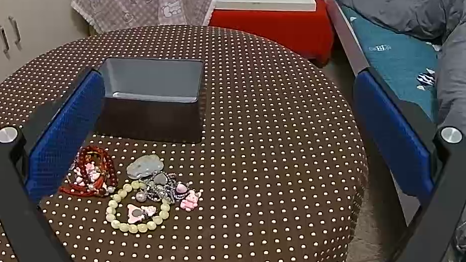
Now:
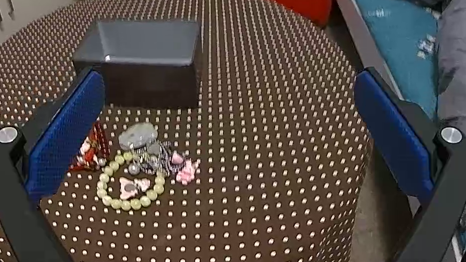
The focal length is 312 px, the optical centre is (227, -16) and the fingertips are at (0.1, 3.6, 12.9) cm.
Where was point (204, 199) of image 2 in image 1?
[206, 225]
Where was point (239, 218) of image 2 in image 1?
[238, 241]
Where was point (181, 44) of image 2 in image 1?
[186, 82]
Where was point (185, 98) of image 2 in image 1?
[189, 133]
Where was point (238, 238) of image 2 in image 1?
[237, 259]
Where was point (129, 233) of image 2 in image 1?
[136, 253]
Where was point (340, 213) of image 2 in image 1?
[334, 238]
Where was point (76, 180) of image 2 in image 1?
[86, 205]
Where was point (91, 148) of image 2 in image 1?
[100, 176]
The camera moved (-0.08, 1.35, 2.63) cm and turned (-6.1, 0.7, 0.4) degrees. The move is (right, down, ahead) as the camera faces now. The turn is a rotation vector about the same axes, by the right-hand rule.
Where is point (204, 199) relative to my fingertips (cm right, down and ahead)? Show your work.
In image 1: (206, 225)
Lens distortion: too large to triangulate
Depth ~ 22.5 cm
Right of the camera ~ -2.0 cm
Down from the camera ~ 18.9 cm
From the fingertips = (right, down, depth) - fingertips = (-2.0, 18.9, 22.5) - (0.1, 3.6, 12.9) = (-2.1, 15.3, 9.6) cm
If I closed now, would that point be between the fingertips? no
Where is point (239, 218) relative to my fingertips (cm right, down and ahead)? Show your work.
In image 1: (238, 241)
Lens distortion: too large to triangulate
Depth ~ 20.7 cm
Right of the camera ~ 1.0 cm
Down from the camera ~ 19.7 cm
From the fingertips = (right, down, depth) - fingertips = (1.0, 19.7, 20.7) - (0.1, 3.6, 12.9) = (0.9, 16.1, 7.8) cm
If I closed now, would that point be between the fingertips? no
